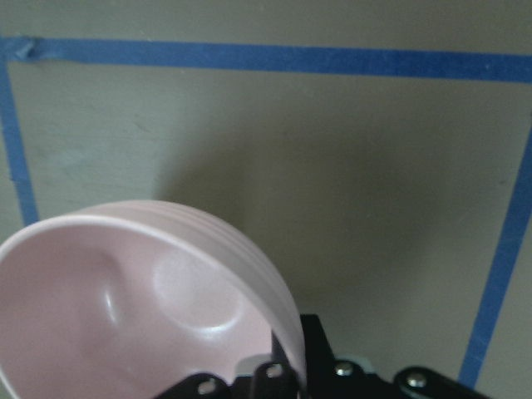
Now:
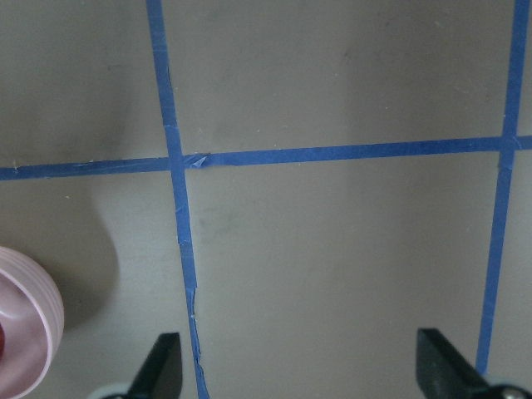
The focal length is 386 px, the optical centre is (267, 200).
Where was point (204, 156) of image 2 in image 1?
[32, 42]
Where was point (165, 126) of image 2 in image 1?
out of view
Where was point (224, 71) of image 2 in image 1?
out of view
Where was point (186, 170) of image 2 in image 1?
[10, 64]
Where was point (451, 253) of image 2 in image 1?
[426, 254]
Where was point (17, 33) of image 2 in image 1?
out of view
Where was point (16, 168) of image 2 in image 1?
out of view
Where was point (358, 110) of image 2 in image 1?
out of view
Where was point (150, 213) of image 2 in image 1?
out of view
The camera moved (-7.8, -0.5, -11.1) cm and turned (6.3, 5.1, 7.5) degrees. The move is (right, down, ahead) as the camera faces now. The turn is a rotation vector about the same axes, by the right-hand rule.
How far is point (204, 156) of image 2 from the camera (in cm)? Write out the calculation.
In image 1: (32, 42)
Lens distortion: small
Without the rotation = (32, 42) rotated by (-6.3, -5.1, -7.5) degrees = (-25, 116)
Shift in x = -25 - 204 = -229 px
Pixels from centre = -25 - 267 = -292 px
Depth = (focal length * move right - pixels from centre * move ahead) / shift = (386 * (-7.8) - (-292) * (-11.1)) / (-229) = (-3010.8 - 3241.2) / (-229) = -6252 / (-229) = 27.3 cm
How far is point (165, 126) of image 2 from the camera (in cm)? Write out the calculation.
In image 1: out of view, so can't triangulate
Estimated depth: about 26.7 cm
